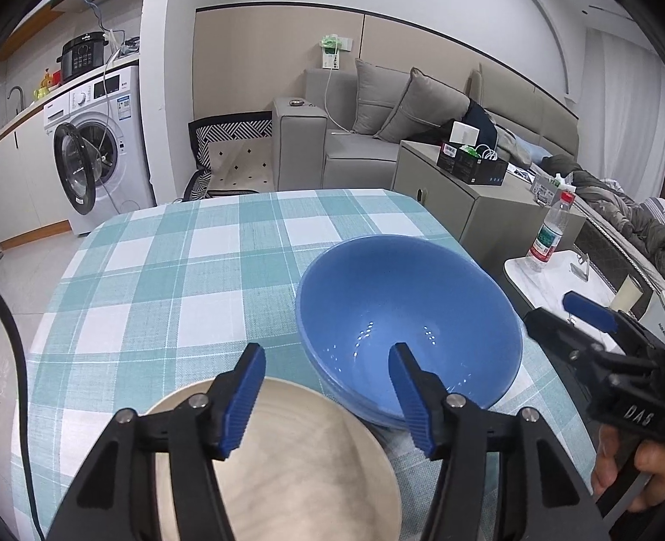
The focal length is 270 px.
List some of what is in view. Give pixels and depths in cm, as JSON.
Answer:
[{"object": "beige plate", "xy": [303, 473], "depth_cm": 15.9}, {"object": "checked table", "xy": [163, 285], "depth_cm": 29.6}, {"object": "blue bowl", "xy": [410, 320], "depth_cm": 24.1}]

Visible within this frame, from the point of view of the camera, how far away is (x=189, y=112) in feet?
4.033

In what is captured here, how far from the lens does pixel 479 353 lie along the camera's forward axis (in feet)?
0.602

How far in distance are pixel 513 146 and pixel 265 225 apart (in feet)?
4.735

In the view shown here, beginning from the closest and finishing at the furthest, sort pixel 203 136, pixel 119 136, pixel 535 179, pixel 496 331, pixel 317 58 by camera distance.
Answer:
pixel 496 331 → pixel 535 179 → pixel 119 136 → pixel 317 58 → pixel 203 136

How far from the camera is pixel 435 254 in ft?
0.765

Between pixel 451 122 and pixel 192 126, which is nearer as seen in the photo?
pixel 451 122

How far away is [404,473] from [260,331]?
197mm

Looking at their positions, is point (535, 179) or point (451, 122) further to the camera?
point (451, 122)

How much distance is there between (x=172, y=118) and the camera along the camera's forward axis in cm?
97.4

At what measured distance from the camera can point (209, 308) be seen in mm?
279

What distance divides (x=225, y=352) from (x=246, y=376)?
6.95 inches

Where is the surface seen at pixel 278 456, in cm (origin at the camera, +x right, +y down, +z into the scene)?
(-4.1, 14.3, 16.7)

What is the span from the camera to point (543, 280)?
0.546m

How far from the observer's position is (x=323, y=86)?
1.305 meters

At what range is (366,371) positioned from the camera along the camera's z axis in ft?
0.691

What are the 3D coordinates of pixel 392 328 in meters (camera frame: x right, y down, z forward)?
(0.056, 0.053, 0.238)
